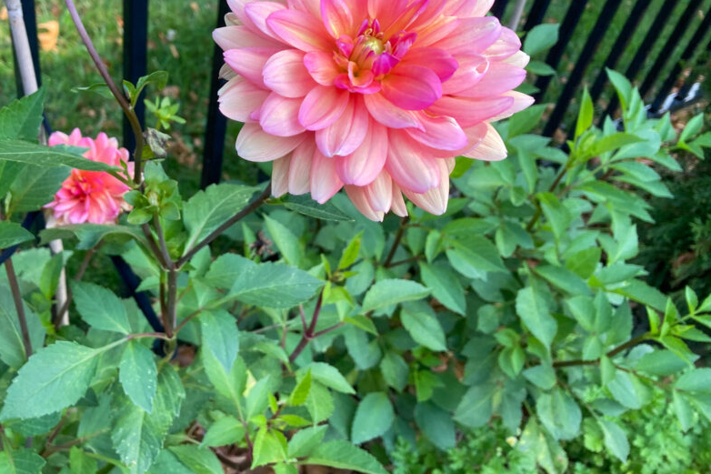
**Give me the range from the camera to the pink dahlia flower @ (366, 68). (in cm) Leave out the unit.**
58.2

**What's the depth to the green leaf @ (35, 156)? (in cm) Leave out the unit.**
58.3

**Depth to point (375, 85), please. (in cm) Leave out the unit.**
57.4

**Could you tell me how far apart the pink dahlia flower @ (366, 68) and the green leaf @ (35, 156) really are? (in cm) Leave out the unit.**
19.9

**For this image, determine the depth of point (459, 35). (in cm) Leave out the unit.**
56.2

